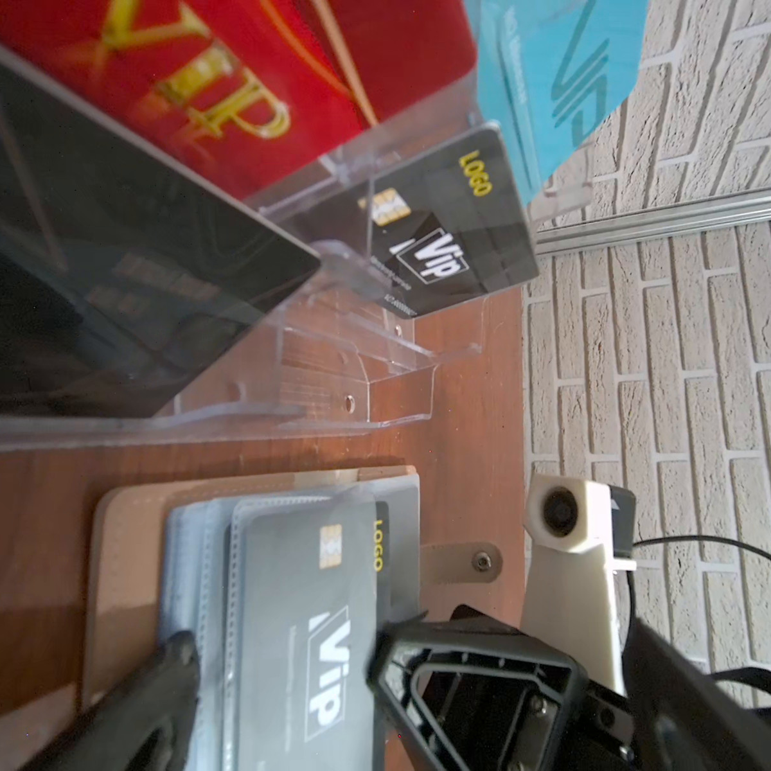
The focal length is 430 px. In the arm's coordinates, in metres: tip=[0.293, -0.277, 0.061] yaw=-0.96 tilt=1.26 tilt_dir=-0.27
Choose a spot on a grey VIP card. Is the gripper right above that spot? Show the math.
Grey VIP card: pixel (306, 590)
Spot straight below the gripper: (258, 630)
Offset right in the image ≈ 0.018 m
Offset up in the image ≈ 0.006 m
Image right, in the arm's axes = (cos(yaw), sin(yaw)) = (cos(-0.96), sin(-0.96)) = (0.574, -0.819)
Image up, in the arm's axes = (-sin(yaw), cos(yaw)) = (0.819, 0.574)
Move = offset right * image right + offset up * image up = 0.018 * (0.574, -0.819) + 0.006 * (0.819, 0.574) = (0.015, -0.011) m
Goal = tip + move = (0.293, -0.277) + (0.015, -0.011) = (0.308, -0.288) m
Distance to move = sqrt(0.015^2 + (-0.011)^2) = 0.019 m
Lined up (within 0.02 m)? 0.019 < 0.02, so yes
